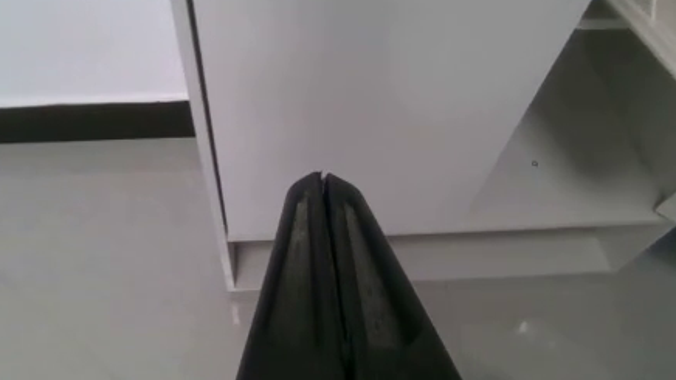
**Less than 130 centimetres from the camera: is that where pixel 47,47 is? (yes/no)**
yes

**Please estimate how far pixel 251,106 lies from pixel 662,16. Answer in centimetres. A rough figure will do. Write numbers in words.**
twenty-six centimetres

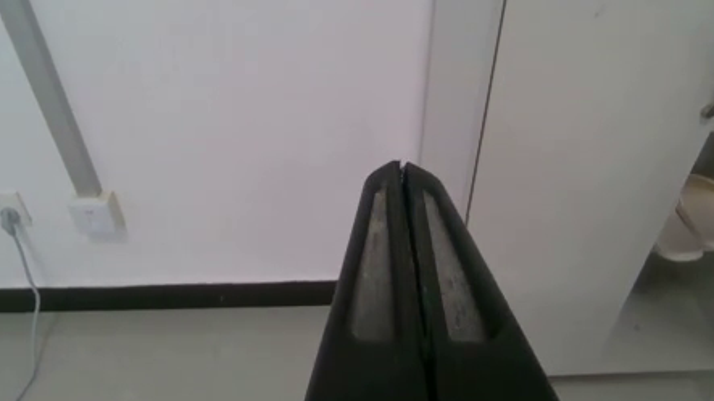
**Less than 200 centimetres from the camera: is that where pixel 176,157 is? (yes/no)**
yes

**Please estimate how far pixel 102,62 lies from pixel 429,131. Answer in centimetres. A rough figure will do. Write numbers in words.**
forty-six centimetres

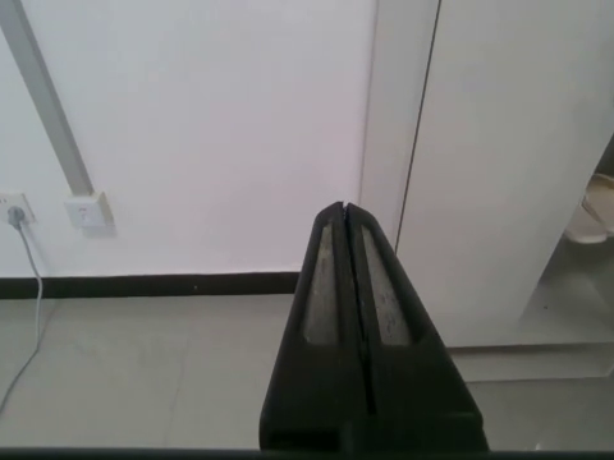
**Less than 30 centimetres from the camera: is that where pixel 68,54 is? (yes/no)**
no

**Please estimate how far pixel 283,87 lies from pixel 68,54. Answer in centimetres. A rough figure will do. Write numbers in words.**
thirty-four centimetres

